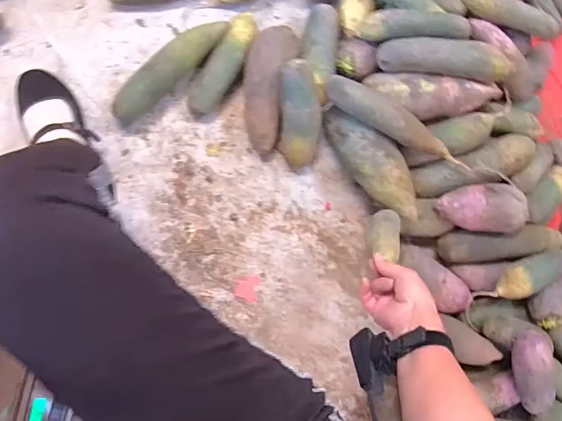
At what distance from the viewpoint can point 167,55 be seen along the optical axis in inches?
25.54

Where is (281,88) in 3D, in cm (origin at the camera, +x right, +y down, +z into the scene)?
(0.7, -17.5, 67.2)

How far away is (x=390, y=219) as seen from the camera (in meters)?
0.654

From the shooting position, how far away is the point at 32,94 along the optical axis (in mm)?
634

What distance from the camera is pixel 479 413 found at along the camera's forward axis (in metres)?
0.359

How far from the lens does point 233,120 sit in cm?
72.0

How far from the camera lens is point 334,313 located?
741 millimetres

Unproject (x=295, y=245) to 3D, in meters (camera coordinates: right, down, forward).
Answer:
(0.022, 0.053, 0.733)

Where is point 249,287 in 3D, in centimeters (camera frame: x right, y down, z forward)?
(-4.7, 11.6, 71.4)

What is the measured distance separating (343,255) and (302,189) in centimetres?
12.1

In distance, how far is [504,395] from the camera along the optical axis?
68.3 centimetres

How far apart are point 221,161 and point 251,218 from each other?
0.097m

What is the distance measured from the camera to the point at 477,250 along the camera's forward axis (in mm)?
695

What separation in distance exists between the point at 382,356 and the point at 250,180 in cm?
34.8

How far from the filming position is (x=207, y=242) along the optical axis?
70.6 cm
